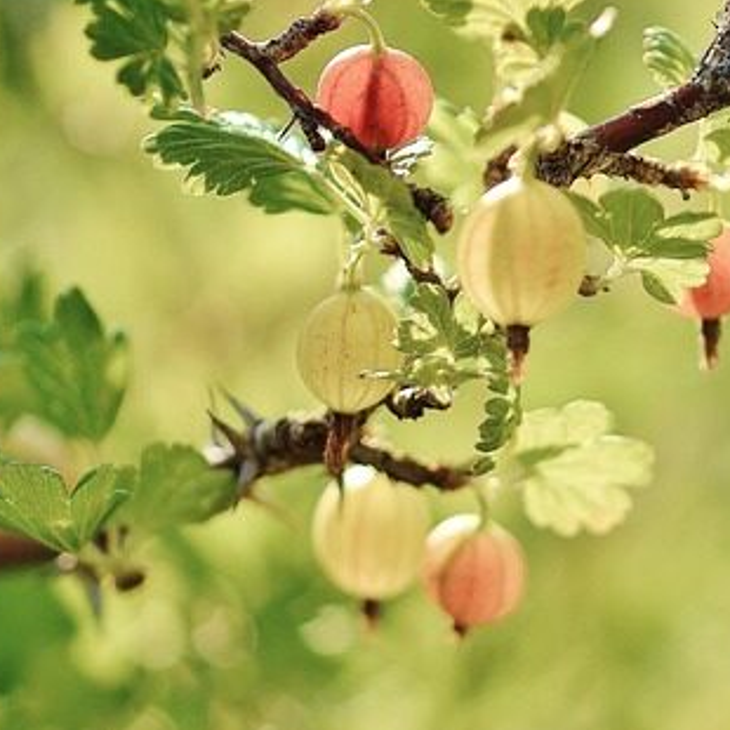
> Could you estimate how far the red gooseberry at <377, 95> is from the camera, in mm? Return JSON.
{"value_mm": 301}
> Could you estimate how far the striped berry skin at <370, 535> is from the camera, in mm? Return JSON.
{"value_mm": 344}
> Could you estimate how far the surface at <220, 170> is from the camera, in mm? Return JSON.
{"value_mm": 301}
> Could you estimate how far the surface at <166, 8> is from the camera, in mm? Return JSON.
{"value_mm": 278}
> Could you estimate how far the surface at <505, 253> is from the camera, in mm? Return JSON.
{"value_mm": 267}
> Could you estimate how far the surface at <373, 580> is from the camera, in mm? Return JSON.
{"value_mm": 347}
